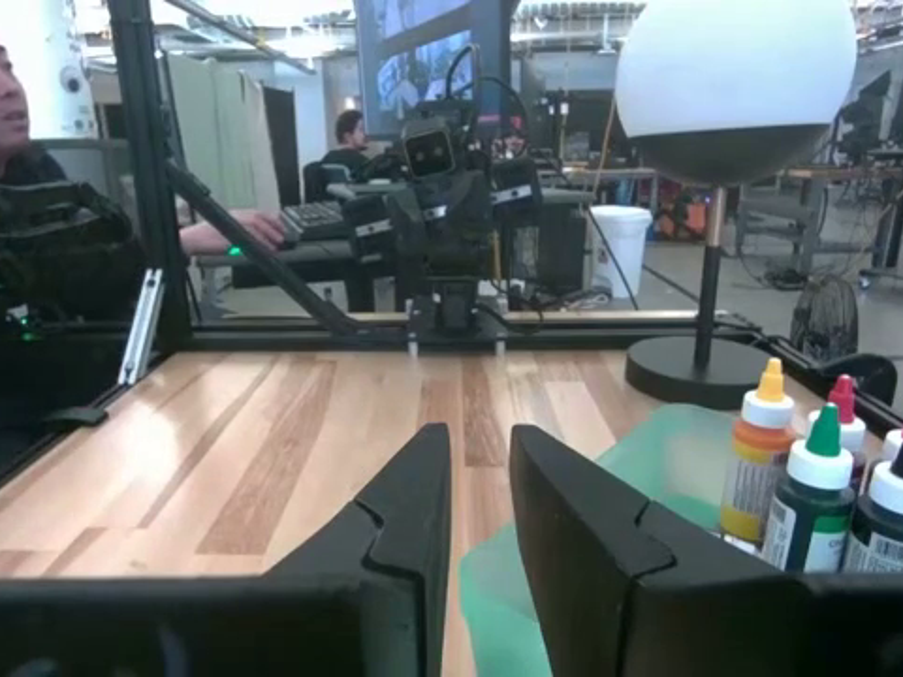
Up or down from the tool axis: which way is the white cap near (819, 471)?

down

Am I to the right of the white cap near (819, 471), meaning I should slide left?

no

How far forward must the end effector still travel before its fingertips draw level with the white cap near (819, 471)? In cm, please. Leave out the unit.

16.3

